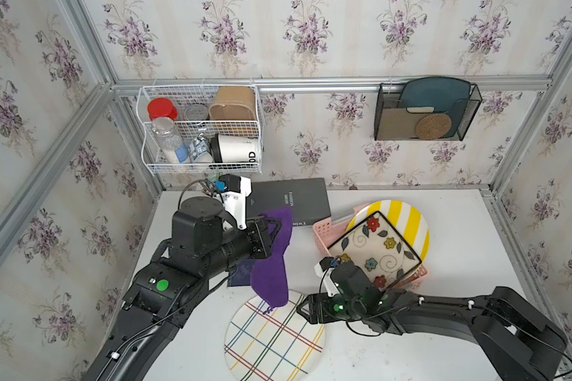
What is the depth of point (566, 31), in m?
0.883
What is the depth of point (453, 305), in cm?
55.8
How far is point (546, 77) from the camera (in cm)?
96.6
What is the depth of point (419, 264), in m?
0.924
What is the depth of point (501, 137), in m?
1.122
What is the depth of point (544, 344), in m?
0.453
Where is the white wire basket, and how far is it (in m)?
(187, 129), 0.954 m
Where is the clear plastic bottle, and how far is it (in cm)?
(168, 141), 93.8 cm
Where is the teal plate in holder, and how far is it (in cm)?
(448, 96), 96.1 cm
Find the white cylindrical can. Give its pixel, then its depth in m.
(225, 148), 0.950 m
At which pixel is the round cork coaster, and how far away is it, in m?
(431, 126), 0.992 m
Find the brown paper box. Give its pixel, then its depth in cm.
(232, 103), 89.0 cm
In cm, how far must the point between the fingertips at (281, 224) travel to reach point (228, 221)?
18.4
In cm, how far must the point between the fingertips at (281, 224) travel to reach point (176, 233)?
23.3
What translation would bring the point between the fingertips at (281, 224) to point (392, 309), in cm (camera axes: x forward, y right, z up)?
-4.3, 20.1, -15.1
